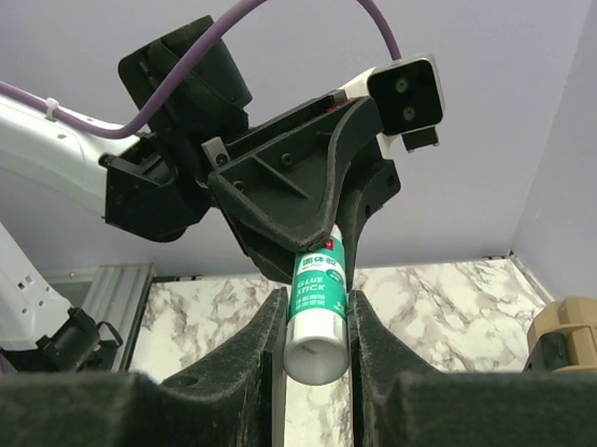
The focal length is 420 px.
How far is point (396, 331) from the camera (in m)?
0.699
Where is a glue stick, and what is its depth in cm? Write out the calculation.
Position in the image: (317, 354)
Endpoints: (289, 305), (345, 305)
Apparent size = 345 - 289 = 56 px
Physical size ≈ 1.7 cm
Distance = focal length · physical size / apparent size = 420 · 1.7 / 56 = 12.8 cm
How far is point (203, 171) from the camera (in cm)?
29.7
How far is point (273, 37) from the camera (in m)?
0.608
